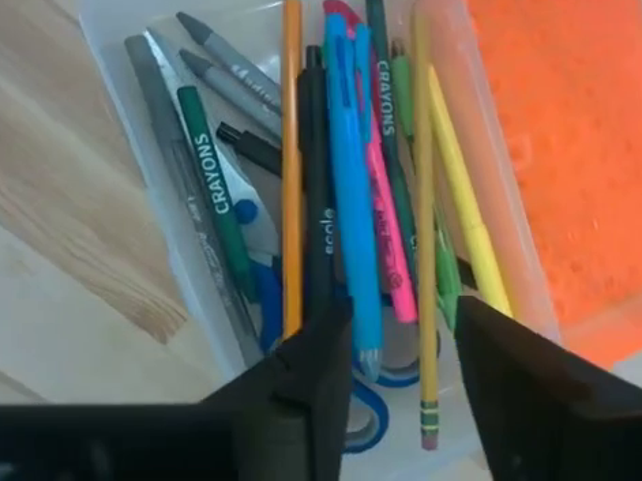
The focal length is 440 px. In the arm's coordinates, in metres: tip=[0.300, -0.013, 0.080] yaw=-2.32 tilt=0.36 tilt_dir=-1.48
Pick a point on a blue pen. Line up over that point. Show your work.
Blue pen: pixel (355, 202)
Going straight down, the gripper lands at: (347, 268)
Gap right in the picture: about 0.003 m
Gap up in the picture: about 0.026 m
Picture right, in the arm's axes = (cos(yaw), sin(yaw)) = (cos(-2.32), sin(-2.32)) = (-0.681, -0.732)
Picture up, in the arm's axes = (-sin(yaw), cos(yaw)) = (0.732, -0.681)
Move = gap right * picture right + gap up * picture up = 0.003 * (-0.681, -0.732) + 0.026 * (0.732, -0.681) = (0.017, -0.020) m
Target = tip + move = (0.300, -0.013) + (0.017, -0.020) = (0.317, -0.033) m
Distance to move = sqrt(0.017^2 + (-0.020)^2) = 0.026 m
Already lined up (within 0.02 m)? 0.026 >= 0.02, so no
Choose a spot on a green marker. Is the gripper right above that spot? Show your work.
Green marker: pixel (218, 196)
Going straight down, the gripper lands at: (347, 268)
Gap right in the picture: about -0.049 m
Gap up in the picture: about 0.028 m
Picture right, in the arm's axes = (cos(yaw), sin(yaw)) = (cos(-2.32), sin(-2.32)) = (-0.681, -0.732)
Picture up, in the arm's axes = (-sin(yaw), cos(yaw)) = (0.732, -0.681)
Move = gap right * picture right + gap up * picture up = -0.049 * (-0.681, -0.732) + 0.028 * (0.732, -0.681) = (0.054, 0.017) m
Target = tip + move = (0.300, -0.013) + (0.054, 0.017) = (0.354, 0.004) m
Distance to move = sqrt(0.054^2 + 0.017^2) = 0.057 m
Lined up (within 0.02 m)? 0.057 >= 0.02, so no
